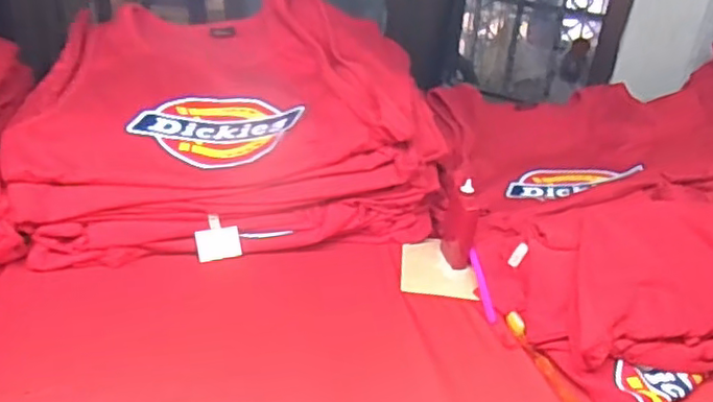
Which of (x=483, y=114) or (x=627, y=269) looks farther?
(x=483, y=114)

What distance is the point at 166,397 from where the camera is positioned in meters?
0.67

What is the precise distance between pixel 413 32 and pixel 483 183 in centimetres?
66.6

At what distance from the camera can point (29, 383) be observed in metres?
0.66

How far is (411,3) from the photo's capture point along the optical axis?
1.55 metres

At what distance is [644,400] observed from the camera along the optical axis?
670 mm

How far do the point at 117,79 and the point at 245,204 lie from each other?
267 millimetres

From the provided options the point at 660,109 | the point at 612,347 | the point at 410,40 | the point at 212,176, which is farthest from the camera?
the point at 410,40

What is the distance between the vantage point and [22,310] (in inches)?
29.48

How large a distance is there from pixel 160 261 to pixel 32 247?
0.15 metres

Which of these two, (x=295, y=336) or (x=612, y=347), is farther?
(x=295, y=336)

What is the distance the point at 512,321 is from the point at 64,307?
0.53 metres

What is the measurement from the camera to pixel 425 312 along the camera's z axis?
792mm

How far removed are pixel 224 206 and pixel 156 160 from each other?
10.4cm

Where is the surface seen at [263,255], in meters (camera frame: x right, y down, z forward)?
(-0.123, 0.073, 0.865)

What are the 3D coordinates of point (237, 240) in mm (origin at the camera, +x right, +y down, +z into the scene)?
(-156, 53, 856)

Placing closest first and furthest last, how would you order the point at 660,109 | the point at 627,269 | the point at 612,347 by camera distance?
the point at 612,347
the point at 627,269
the point at 660,109

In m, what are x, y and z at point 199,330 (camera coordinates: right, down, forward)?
(-0.184, 0.153, 0.759)

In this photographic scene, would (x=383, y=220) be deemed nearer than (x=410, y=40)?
Yes

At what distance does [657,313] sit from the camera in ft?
2.40

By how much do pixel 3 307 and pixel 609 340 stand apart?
2.225 feet

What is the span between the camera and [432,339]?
751 millimetres

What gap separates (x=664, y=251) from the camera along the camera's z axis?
2.546 feet
